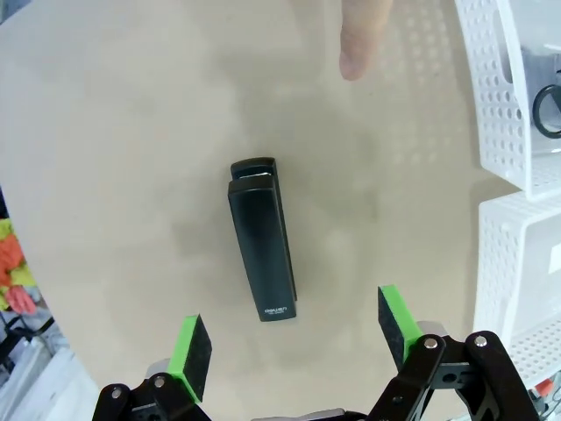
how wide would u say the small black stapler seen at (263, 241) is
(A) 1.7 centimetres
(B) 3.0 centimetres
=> (B) 3.0 centimetres
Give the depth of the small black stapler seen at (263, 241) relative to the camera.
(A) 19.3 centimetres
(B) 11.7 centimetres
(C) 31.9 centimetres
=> (A) 19.3 centimetres
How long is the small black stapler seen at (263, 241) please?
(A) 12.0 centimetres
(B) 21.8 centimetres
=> (A) 12.0 centimetres
